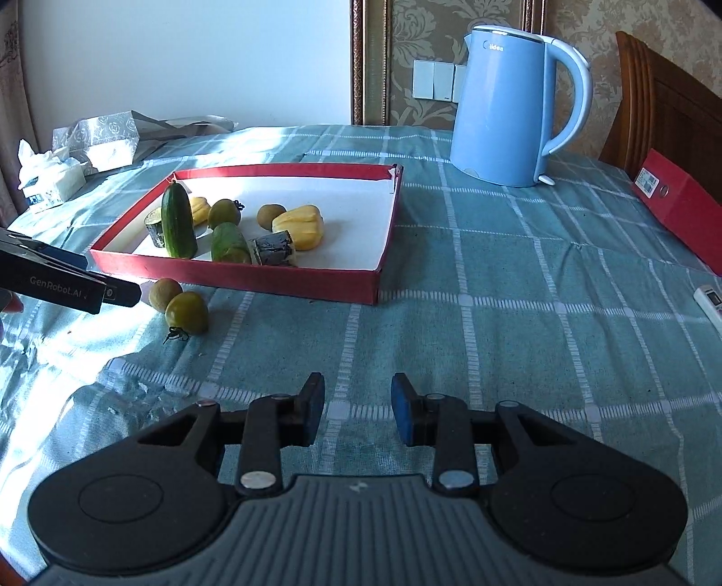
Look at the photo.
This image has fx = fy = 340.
The depth at the spot at column 516, row 49 is 12 inches.
The camera is separated from the spot at column 190, row 136 by 27 inches.
Along the camera's viewing axis, the spot at column 455, row 295 is 11 inches out.
Comparing the spot at column 264, row 67 and the spot at column 139, row 383, the more distant object is the spot at column 264, row 67.
The spot at column 457, row 94 lies at roughly 24 inches from the camera.
The depth at the spot at column 284, row 255 is 11 inches.
The Euclidean distance from the spot at column 516, row 49 to the spot at column 457, row 94 measures 13 inches.
